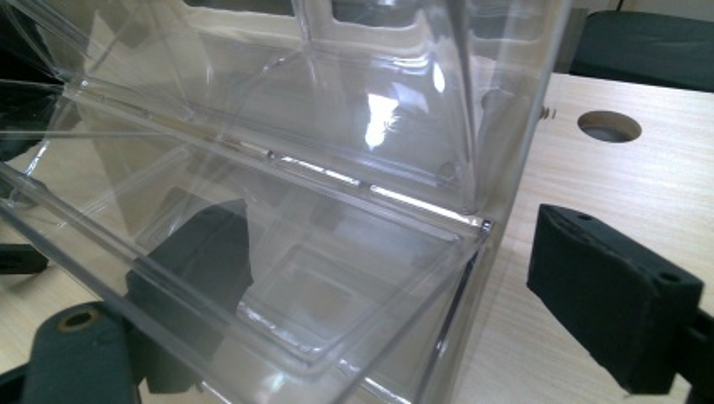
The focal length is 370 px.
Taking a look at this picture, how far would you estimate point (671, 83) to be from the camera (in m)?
0.798

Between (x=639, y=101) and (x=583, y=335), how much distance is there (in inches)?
14.65

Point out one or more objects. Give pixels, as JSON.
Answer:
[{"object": "clear drawer", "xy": [278, 278]}]

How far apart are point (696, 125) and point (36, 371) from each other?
44.1 cm

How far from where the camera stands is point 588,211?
26.6 cm

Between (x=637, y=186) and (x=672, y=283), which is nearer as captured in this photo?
(x=672, y=283)

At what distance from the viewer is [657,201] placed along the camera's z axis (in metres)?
0.265

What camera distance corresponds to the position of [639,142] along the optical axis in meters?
0.310

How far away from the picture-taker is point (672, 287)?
0.203ft

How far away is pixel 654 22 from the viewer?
1.013m

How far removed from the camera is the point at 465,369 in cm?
20.2

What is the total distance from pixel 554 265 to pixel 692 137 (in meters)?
0.331

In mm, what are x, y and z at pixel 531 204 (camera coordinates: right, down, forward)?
(133, 2, 277)

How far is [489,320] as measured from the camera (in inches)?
8.62

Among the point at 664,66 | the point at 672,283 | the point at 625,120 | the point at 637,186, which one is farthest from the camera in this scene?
the point at 664,66

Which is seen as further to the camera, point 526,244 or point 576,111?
point 576,111

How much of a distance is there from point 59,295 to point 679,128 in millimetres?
522

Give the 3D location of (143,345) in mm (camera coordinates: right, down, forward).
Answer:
(-39, 27, 67)
